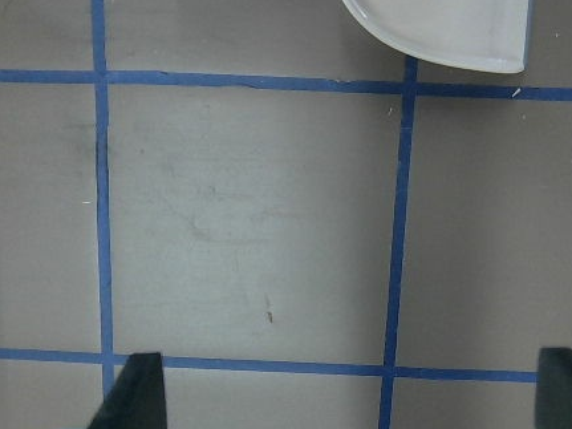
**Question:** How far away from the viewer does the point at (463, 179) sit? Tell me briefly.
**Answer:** 48.9 cm or so.

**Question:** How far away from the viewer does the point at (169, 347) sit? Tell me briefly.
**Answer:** 53.1 cm or so.

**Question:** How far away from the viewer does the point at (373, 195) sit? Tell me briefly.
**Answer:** 49.5 cm or so.

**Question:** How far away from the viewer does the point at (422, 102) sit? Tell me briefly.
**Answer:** 47.7 cm or so.

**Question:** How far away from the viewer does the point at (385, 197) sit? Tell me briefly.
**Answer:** 49.5 cm or so.

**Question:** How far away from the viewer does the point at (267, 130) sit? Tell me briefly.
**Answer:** 48.7 cm or so.

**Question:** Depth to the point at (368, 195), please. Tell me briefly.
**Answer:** Roughly 49.5 cm.

